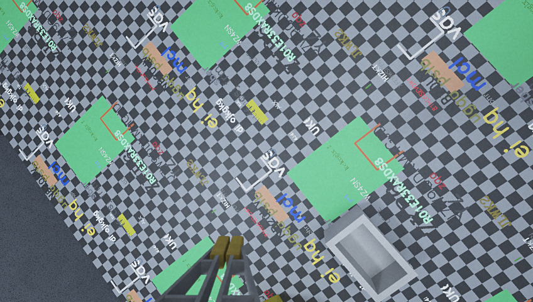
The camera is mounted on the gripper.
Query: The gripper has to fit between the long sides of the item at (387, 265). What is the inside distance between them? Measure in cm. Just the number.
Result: 4.2
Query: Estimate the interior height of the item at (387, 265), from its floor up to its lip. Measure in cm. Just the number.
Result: 3.6
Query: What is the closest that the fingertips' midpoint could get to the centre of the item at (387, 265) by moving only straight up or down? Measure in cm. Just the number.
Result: 13.7
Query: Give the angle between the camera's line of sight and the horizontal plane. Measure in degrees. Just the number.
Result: 79
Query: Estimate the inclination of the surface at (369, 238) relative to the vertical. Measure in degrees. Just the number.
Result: 90
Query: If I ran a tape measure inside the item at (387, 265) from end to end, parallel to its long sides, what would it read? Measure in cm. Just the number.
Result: 7.4
